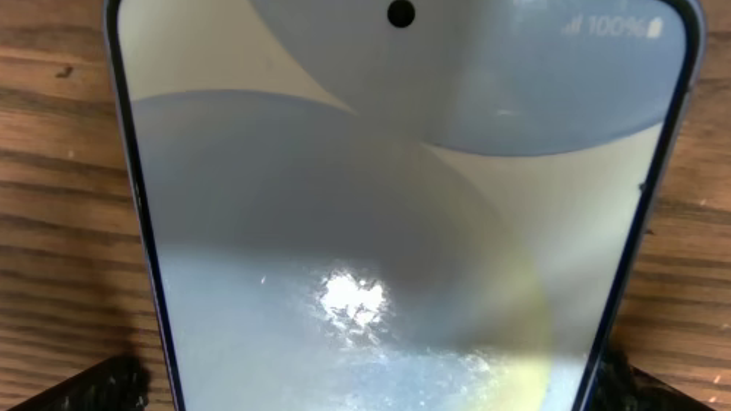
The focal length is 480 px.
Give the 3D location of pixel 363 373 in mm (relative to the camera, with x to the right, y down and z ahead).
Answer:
(0, 32, 89)

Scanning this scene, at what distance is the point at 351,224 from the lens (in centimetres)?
7.6

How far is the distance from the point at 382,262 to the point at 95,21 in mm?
55

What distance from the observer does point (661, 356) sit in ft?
0.295

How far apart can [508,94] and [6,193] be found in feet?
0.271

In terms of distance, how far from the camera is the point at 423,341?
85 mm

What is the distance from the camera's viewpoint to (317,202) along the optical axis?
7.5cm

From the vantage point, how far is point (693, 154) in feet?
0.239

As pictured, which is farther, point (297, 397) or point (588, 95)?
point (297, 397)

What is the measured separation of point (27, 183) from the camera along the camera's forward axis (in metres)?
0.079

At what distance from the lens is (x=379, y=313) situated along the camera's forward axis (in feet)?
0.273

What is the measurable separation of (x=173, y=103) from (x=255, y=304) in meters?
0.036

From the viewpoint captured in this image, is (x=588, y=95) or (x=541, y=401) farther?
(x=541, y=401)

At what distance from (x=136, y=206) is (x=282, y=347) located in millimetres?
35

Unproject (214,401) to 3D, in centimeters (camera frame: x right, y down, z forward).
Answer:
(-3.0, 3.9, 9.4)

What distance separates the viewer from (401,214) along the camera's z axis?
0.247ft

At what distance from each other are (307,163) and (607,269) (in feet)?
0.174

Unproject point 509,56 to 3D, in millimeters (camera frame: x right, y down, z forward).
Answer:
(20, -20, 65)

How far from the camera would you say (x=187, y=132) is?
0.235ft

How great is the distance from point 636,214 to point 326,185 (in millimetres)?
50

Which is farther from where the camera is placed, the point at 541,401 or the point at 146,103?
the point at 541,401
